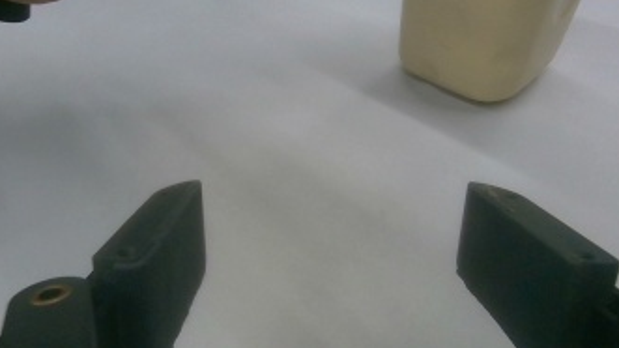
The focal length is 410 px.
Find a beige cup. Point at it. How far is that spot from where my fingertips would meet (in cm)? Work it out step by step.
Where the fingertips would meet: pixel (326, 203), depth ≈ 11.2 cm
Beige cup: pixel (489, 4), depth ≈ 21.0 cm
Ahead = object depth − fingertip depth = 21.0 − 11.2 = 9.8 cm
Right of the fingertips ≈ 9.2 cm
Down from the fingertips ≈ -9.7 cm
Total distance = √(ahead² + right² + down²) = √(9.8² + 9.2² + (-9.7)²) = 16.6 cm
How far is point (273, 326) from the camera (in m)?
0.17
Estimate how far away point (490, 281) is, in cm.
9.0
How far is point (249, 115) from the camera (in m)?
0.27
